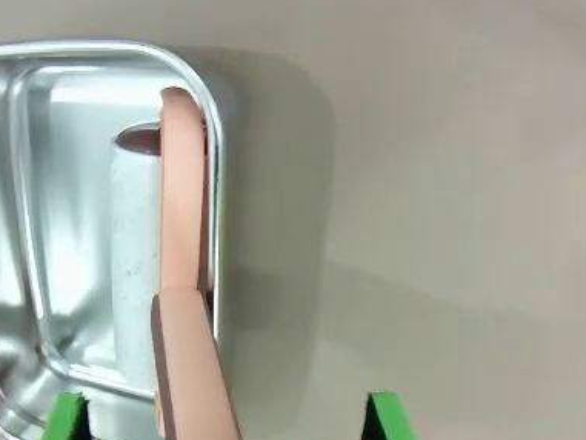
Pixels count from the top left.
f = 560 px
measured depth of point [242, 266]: 24.0 centimetres.
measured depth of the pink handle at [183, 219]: 17.2 centimetres.
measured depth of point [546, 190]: 20.3 centimetres.
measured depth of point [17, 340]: 25.6 centimetres.
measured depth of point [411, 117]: 20.5 centimetres.
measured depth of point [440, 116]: 20.3 centimetres.
